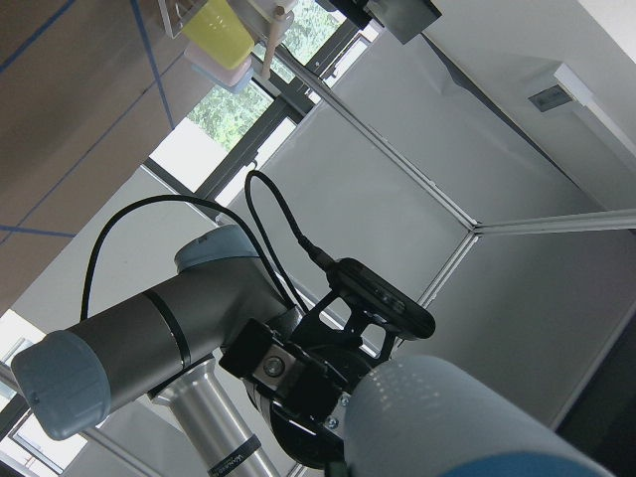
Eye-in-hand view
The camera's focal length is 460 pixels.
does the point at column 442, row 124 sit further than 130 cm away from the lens Yes
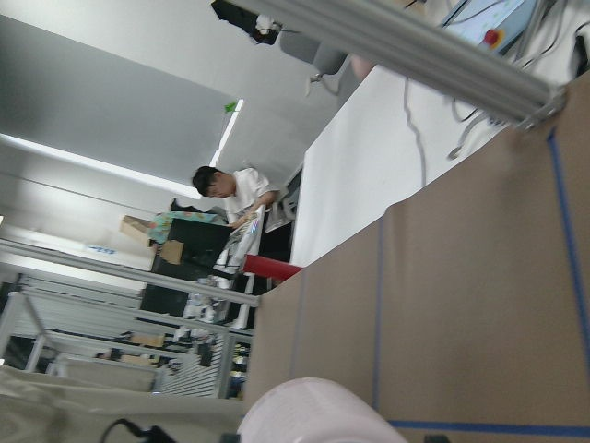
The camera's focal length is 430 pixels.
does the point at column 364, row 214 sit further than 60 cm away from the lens Yes
